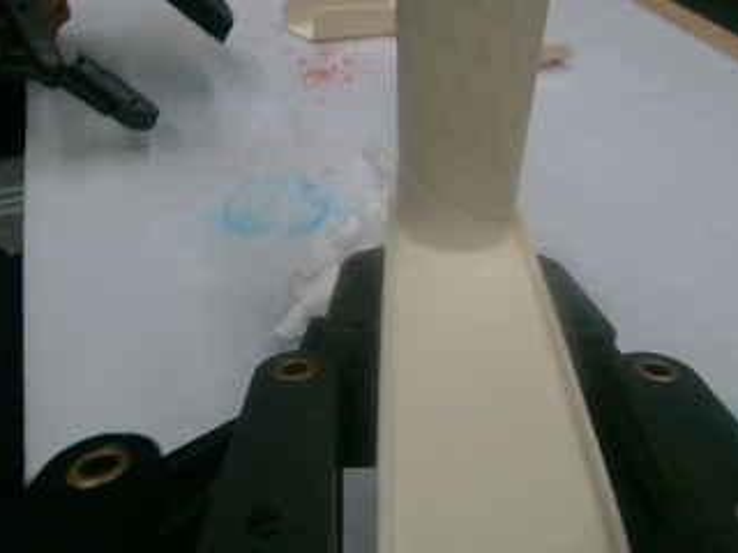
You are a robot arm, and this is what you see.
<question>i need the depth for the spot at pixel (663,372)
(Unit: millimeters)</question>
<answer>About 69mm.</answer>
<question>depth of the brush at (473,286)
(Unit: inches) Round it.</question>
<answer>That's 3in.</answer>
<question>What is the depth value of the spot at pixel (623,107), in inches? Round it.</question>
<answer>It's about 13in away.</answer>
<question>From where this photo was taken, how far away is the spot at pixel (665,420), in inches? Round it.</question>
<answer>Roughly 2in.</answer>
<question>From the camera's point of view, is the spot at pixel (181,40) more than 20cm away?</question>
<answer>yes</answer>
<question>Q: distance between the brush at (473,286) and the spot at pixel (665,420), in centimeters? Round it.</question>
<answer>It's about 4cm.</answer>
